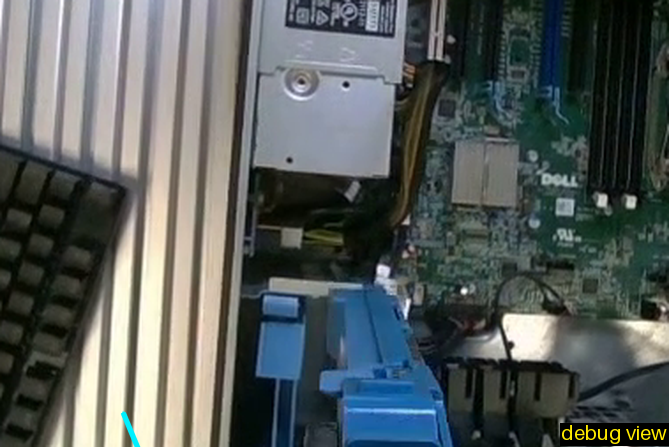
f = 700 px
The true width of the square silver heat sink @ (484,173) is 2 inches.
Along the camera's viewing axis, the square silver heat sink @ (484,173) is 18 inches out.
